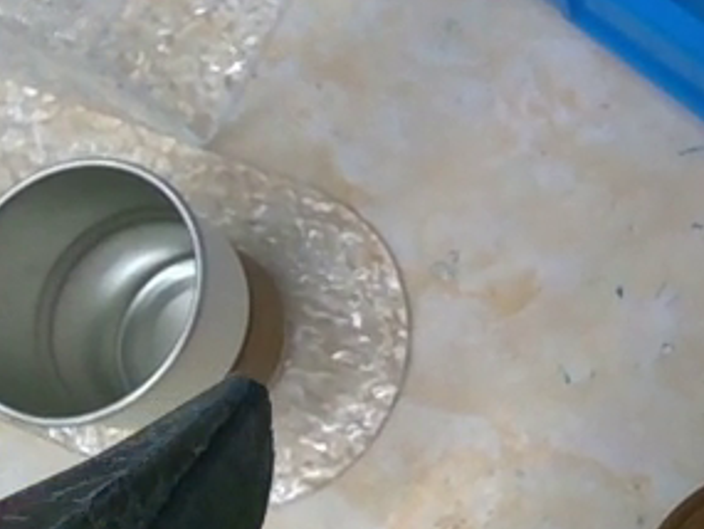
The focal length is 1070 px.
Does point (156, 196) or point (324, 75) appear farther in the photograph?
point (324, 75)

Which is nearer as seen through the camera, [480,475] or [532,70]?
[480,475]

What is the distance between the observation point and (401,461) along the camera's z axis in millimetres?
367

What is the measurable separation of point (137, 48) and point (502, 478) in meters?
0.223

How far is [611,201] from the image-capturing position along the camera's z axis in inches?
14.47

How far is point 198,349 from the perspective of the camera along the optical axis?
12.59 inches

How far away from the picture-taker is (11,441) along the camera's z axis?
1.362ft

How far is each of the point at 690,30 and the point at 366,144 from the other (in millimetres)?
133

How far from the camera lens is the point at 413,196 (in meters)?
0.391

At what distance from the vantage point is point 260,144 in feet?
1.364

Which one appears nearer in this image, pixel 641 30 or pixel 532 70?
pixel 641 30

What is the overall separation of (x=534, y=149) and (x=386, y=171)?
55mm

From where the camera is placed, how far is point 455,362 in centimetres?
37.0

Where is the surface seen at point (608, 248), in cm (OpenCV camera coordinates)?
(8.9, -0.6, 36.3)

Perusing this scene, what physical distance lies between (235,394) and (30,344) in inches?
9.18

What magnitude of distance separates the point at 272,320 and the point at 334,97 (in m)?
0.094

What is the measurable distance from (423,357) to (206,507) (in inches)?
10.03

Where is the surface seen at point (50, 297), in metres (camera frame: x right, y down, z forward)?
(-0.093, 0.010, 0.366)

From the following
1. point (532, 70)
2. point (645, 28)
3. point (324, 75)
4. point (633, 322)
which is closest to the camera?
point (645, 28)

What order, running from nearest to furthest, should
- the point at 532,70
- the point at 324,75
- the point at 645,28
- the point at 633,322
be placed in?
the point at 645,28 < the point at 633,322 < the point at 532,70 < the point at 324,75

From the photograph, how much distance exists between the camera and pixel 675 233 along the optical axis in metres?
0.357

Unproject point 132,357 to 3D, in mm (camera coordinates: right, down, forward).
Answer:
(-73, 32, 387)

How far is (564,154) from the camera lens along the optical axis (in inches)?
14.86
